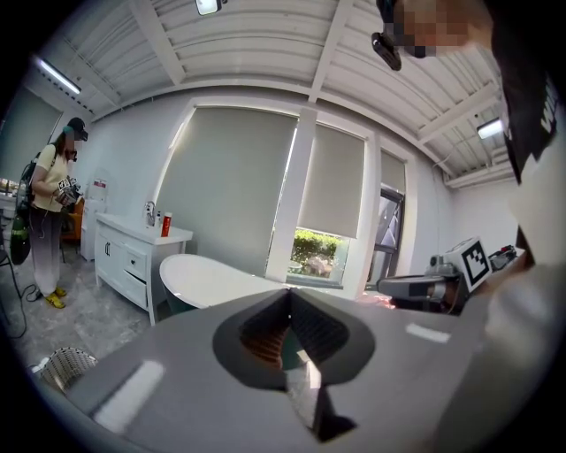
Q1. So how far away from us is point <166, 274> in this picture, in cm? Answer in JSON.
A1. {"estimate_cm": 57.2}

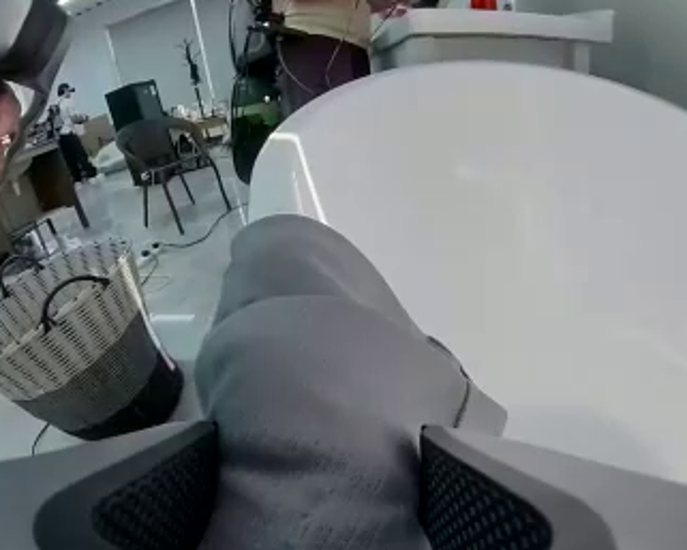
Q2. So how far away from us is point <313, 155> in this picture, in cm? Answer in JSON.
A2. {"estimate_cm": 30.1}

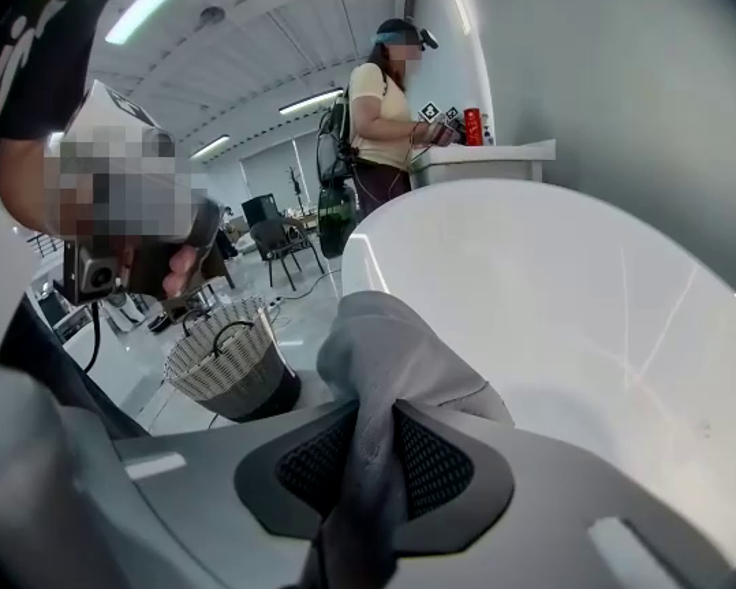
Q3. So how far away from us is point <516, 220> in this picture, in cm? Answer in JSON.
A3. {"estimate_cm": 47.0}

